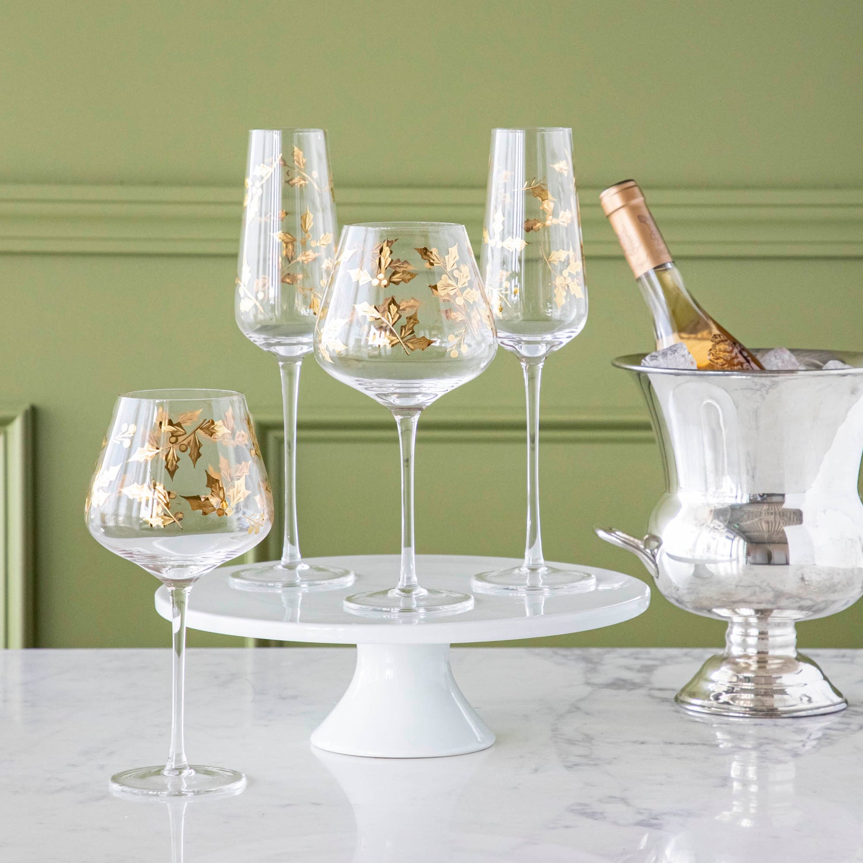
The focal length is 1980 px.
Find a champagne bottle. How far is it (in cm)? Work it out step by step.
Location: (669, 285)
Opposite edges: (607, 190), (722, 369)
Apparent size = sqrt((722 - 607)**2 + (369 - 190)**2) = 213 px
Physical size ~ 13.8 cm
Depth = focal length * physical size / apparent size = 1980 * 13.8 / 213 = 128.3 cm
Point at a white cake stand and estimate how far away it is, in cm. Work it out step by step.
Location: (407, 652)
Opposite edges: (165, 617), (645, 607)
Apparent size = sqrt((645 - 165)**2 + (617 - 607)**2) = 480 px
Physical size ~ 26.3 cm
Depth = focal length * physical size / apparent size = 1980 * 26.3 / 480 = 108.5 cm
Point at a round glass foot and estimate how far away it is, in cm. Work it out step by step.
Location: (178, 783)
Opposite edges: (110, 783), (245, 781)
Apparent size = sqrt((245 - 110)**2 + (783 - 781)**2) = 135 px
Physical size ~ 7.0 cm
Depth = focal length * physical size / apparent size = 1980 * 7.0 / 135 = 102.7 cm
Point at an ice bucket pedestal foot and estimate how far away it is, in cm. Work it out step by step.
Location: (761, 678)
Opposite edges: (695, 676), (840, 693)
Apparent size = sqrt((840 - 695)**2 + (693 - 676)**2) = 146 px
Physical size ~ 8.6 cm
Depth = focal length * physical size / apparent size = 1980 * 8.6 / 146 = 116.6 cm
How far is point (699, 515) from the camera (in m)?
1.13
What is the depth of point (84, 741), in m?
1.10
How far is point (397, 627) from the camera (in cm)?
101.9
